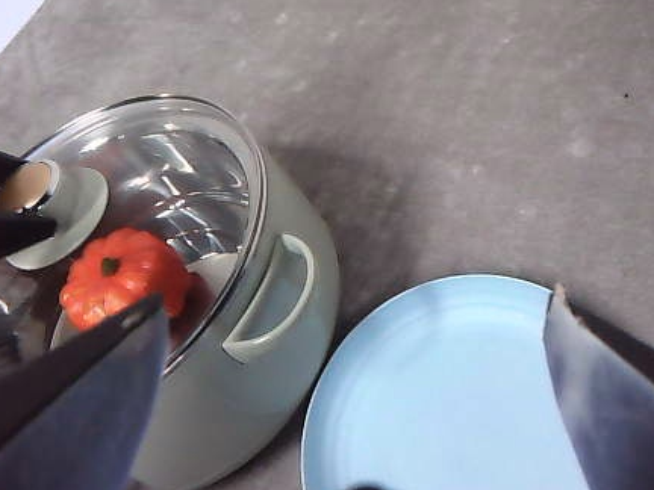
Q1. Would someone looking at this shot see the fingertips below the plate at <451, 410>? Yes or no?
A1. No.

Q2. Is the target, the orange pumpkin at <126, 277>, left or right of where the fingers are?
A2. In the photo, the orange pumpkin at <126, 277> is found to the left of the gripper.

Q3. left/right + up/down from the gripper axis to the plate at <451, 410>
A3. In the gripper's own frame, pointing the fingers straight at the plate at <451, 410> calls for a shift of 58 mm right and 209 mm down.

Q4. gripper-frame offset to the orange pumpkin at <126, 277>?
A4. In the gripper frame, the offset from the fingertips to the orange pumpkin at <126, 277> is 146 mm left, 143 mm down and 267 mm forward.

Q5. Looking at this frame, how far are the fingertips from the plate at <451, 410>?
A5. The separation between the fingertips and the plate at <451, 410> measures 310 mm.

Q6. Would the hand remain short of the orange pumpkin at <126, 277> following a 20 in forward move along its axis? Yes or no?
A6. no

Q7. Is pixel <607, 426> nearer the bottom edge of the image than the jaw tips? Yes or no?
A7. Yes.

